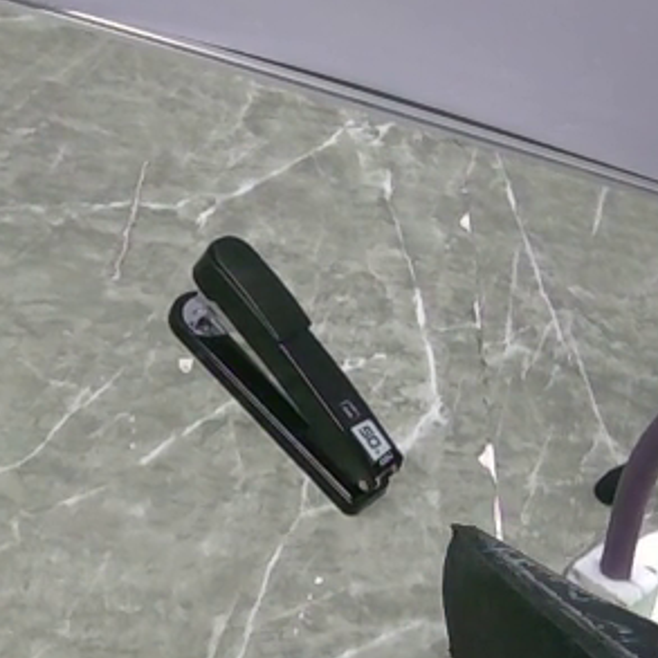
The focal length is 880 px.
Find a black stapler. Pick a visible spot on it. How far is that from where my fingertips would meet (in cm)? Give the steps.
Where the fingertips would meet: at (186, 541), depth: about 14.9 cm
Black stapler: at (281, 373), depth: about 43.8 cm
Ahead = object depth - fingertip depth = 43.8 - 14.9 = 28.9 cm
Right of the fingertips: about 3.6 cm
Down from the fingertips: about -4.9 cm
Distance = sqrt(ahead^2 + right^2 + down^2) = sqrt(28.9^2 + 3.6^2 + (-4.9)^2) = 29.5 cm
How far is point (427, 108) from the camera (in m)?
0.676
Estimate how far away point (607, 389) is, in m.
0.549
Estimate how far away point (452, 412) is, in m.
0.504
